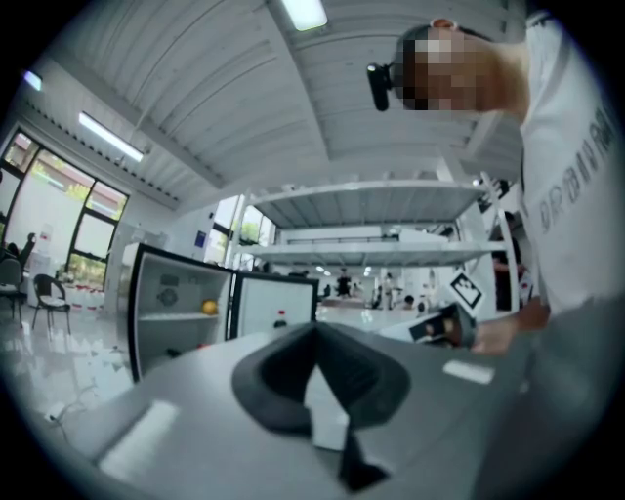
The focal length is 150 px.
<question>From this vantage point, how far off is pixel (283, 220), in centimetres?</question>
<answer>147.0</answer>
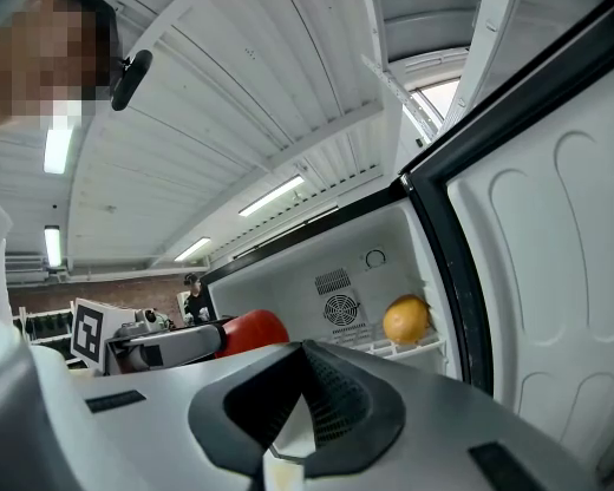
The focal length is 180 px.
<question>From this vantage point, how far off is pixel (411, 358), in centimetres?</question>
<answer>35.1</answer>
